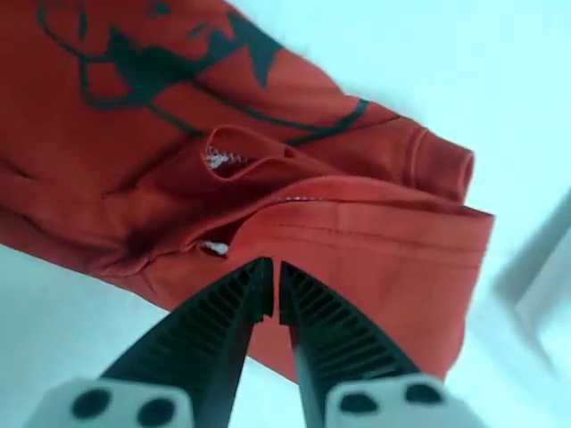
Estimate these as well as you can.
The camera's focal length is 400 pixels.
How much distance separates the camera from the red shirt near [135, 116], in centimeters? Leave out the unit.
15.6
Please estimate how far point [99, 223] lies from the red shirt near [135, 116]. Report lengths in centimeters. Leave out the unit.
4.3
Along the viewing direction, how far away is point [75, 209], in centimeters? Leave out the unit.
15.5
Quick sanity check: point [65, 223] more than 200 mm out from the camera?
no
